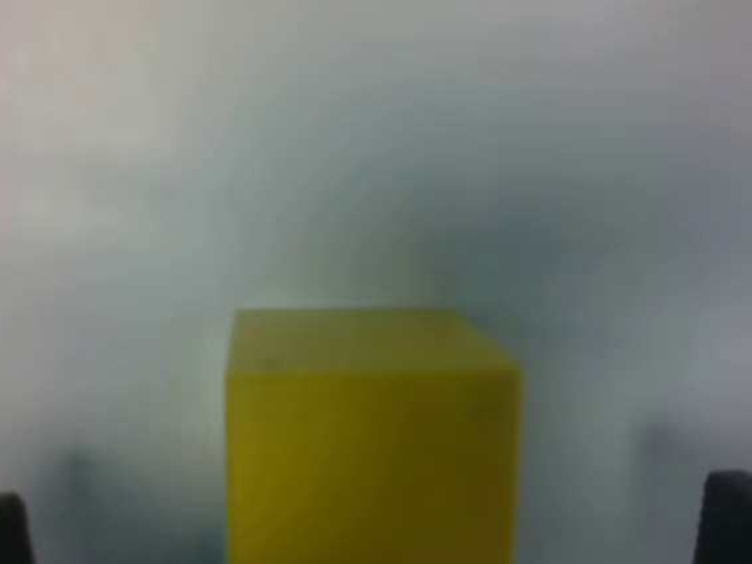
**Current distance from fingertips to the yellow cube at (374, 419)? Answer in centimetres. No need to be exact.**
Approx. 2 centimeters.

